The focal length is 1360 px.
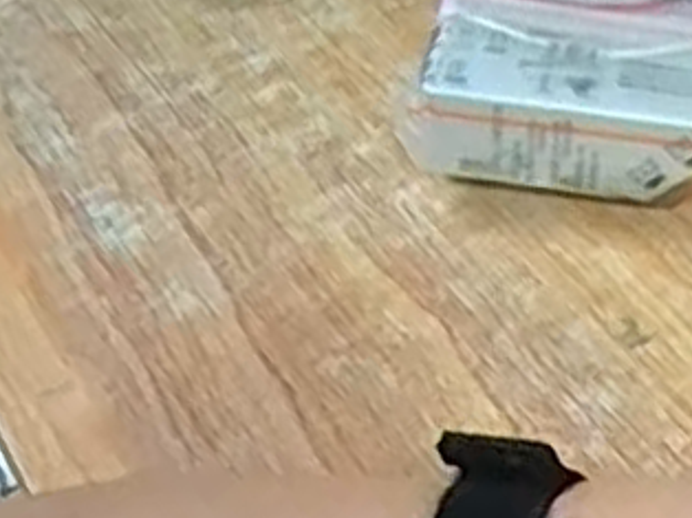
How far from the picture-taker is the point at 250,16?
0.48m

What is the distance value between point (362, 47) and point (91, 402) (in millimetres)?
163

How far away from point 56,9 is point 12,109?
5.8 centimetres

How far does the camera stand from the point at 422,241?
394 mm

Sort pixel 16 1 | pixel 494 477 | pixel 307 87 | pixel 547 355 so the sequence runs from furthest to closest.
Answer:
pixel 16 1
pixel 307 87
pixel 547 355
pixel 494 477

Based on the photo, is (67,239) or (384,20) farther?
(384,20)

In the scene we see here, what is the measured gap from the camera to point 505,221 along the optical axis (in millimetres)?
395

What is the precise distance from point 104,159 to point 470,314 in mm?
137

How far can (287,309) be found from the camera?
14.98 inches

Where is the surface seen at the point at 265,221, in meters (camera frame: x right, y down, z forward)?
(-0.024, -0.011, 0.406)

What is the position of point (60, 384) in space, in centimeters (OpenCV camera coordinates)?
(-7.6, 3.3, 37.1)

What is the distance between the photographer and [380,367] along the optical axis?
14.37 inches

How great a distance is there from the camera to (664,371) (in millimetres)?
350

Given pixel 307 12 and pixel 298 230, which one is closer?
pixel 298 230

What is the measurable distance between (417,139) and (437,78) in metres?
0.02

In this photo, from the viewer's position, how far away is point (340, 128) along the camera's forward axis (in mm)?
433

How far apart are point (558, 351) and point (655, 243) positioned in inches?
1.91

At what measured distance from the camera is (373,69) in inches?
17.92

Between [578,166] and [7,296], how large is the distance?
0.17 metres

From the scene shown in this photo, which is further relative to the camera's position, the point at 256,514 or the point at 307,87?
the point at 307,87

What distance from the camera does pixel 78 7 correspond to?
50.3cm

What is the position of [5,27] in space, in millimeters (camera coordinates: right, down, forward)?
(-124, -84, 498)

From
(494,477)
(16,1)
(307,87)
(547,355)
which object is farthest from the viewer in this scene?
(16,1)
